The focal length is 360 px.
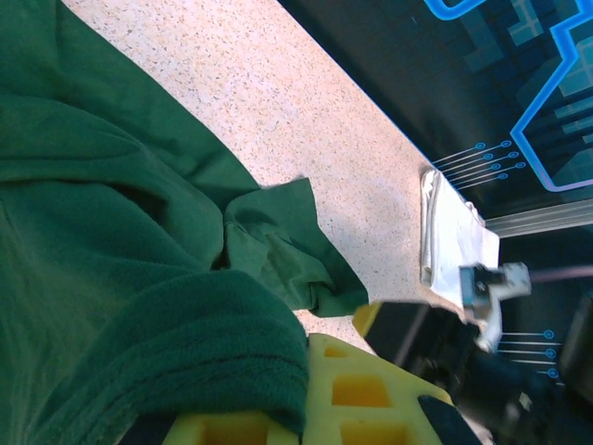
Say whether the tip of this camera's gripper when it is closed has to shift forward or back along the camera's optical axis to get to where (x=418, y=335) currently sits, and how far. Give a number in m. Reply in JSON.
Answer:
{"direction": "forward", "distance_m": 0.177}

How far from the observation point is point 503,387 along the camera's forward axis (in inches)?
9.89

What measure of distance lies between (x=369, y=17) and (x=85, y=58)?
0.382m

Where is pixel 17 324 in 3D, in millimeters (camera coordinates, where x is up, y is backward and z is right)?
(-59, -205, -161)

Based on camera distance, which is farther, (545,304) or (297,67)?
(545,304)

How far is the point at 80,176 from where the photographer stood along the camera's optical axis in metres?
0.226

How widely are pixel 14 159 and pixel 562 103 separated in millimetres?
705

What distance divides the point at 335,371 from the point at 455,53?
22.77 inches

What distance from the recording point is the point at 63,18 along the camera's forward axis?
27.5 cm

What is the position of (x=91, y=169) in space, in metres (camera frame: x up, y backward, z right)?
(0.034, -0.232, -0.133)

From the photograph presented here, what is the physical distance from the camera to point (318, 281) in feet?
1.251

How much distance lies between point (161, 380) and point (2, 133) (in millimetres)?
224

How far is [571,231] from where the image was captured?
0.778 m

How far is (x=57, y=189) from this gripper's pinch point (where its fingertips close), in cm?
19.7

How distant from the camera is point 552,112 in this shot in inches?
23.00

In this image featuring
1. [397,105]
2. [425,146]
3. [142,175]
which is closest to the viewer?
[142,175]

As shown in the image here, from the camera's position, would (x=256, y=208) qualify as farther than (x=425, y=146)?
No

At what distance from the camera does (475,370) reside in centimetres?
26.4

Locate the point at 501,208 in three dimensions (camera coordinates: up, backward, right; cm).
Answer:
(3.2, -82.7, 47.4)

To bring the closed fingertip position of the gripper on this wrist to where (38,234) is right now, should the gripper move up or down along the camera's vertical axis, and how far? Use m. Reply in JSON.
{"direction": "up", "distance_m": 0.028}

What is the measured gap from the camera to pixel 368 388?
7.0 centimetres

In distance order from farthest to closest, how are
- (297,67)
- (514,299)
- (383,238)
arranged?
(514,299) > (383,238) > (297,67)

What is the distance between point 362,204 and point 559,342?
52.9 centimetres

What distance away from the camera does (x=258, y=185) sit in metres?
0.378

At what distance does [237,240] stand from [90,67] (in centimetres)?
18.2

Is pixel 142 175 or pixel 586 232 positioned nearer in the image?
pixel 142 175

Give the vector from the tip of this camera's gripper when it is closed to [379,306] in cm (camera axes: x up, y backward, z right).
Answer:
(-3.5, -20.3, 6.7)
